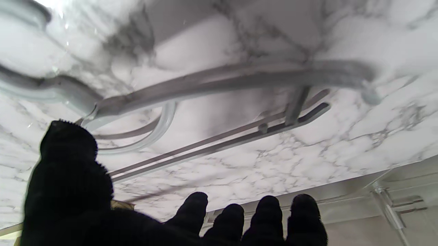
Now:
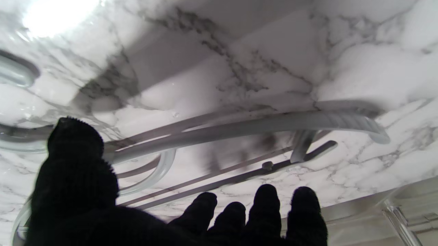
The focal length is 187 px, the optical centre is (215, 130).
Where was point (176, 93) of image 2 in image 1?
[186, 55]
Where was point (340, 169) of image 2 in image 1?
[332, 145]
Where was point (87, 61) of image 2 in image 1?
[112, 18]
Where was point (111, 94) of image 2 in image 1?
[130, 52]
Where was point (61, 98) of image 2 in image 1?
[86, 53]
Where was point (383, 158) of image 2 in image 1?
[372, 136]
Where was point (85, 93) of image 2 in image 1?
[108, 50]
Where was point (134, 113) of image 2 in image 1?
[148, 73]
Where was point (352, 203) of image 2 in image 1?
[343, 183]
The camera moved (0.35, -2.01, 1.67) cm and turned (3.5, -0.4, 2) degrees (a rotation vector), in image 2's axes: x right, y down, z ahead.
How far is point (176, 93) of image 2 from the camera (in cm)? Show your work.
Same point in image 1: (186, 55)
Lens distortion: small
Without the rotation = (186, 55) rotated by (-3.5, 0.4, -2) degrees = (186, 69)
Shift in y = 69 - 93 = -24 px
Pixels from centre = 69 - 130 = -61 px
Depth = (focal length * move down - pixels from centre * move ahead) / shift = (187 * (-2.01) - (-61) * 1.67) / (-24) = (-375.87 - (-101.87)) / (-24) = -274 / (-24) = 11.4 cm
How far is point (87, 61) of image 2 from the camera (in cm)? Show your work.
Same point in image 1: (112, 18)
Lens distortion: small
Without the rotation = (112, 18) rotated by (-3.5, 0.4, -2) degrees = (114, 37)
Shift in x = 114 - 87 = 27 px
Pixels from centre = 114 - 215 = -101 px
Depth = (focal length * move right - pixels from centre * move ahead) / shift = (187 * 0.35 - (-101) * 1.67) / 27 = (65.45 - (-168.67)) / 27 = 234.12 / 27 = 8.7 cm
